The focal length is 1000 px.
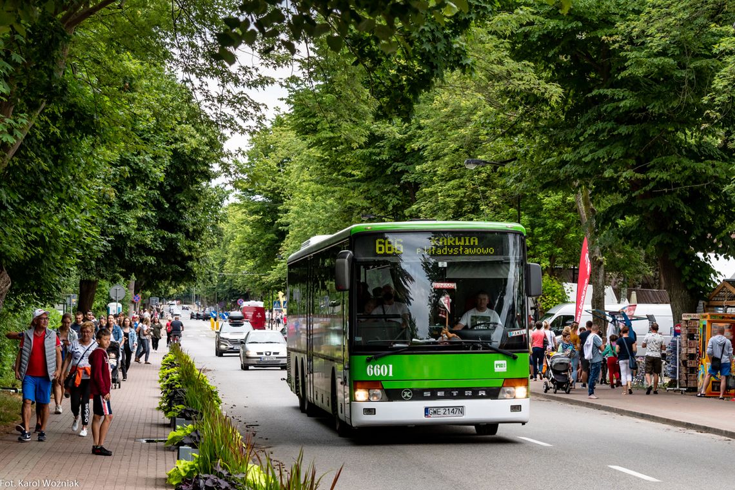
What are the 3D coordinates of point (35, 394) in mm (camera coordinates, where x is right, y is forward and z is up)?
(-4808, 14430, -2159)

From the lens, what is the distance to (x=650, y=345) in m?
25.4

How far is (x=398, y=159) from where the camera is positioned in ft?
159

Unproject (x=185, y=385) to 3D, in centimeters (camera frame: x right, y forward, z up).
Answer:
(-279, 1530, -216)

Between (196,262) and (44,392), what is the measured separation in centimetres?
2865

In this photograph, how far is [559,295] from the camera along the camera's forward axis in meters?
46.3

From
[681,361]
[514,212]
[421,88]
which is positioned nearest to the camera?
[421,88]

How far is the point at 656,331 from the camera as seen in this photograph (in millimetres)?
25625

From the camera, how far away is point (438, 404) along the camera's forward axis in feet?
45.8

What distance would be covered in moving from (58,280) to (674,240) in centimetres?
1576

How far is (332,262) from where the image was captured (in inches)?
630

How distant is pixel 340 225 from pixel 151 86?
3312 centimetres

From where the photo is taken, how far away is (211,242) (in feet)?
146

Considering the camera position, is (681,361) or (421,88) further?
(681,361)

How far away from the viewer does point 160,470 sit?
11.6m

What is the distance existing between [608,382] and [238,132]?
18360 mm

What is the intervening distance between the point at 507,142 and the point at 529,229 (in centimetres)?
1638

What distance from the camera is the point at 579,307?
31.1 m

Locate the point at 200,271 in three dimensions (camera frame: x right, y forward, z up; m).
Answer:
(-7.24, 43.34, -1.16)

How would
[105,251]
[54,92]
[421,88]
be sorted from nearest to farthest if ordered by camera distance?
[54,92] < [421,88] < [105,251]

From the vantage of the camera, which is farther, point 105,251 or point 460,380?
point 105,251

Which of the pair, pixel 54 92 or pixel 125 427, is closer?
pixel 54 92

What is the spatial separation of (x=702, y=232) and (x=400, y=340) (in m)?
14.9
